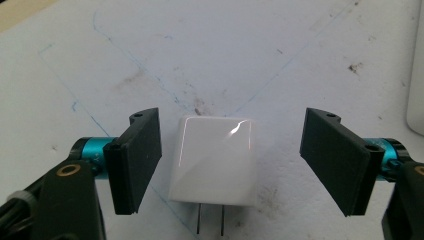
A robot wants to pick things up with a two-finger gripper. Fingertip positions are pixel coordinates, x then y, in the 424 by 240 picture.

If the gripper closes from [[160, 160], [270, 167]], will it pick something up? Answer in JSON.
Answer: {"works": true}

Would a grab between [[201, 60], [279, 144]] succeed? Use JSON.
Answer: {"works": false, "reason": "slips"}

